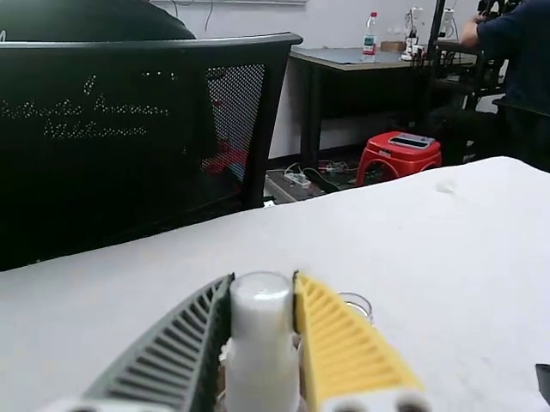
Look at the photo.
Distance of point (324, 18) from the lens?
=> 78.9 inches from the camera.
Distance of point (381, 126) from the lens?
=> 91.2 inches from the camera.
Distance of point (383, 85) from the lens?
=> 82.9 inches from the camera.
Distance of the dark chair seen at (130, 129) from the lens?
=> 18.5 inches from the camera.
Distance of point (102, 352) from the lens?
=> 11.5 inches from the camera.
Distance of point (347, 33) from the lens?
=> 81.7 inches from the camera.
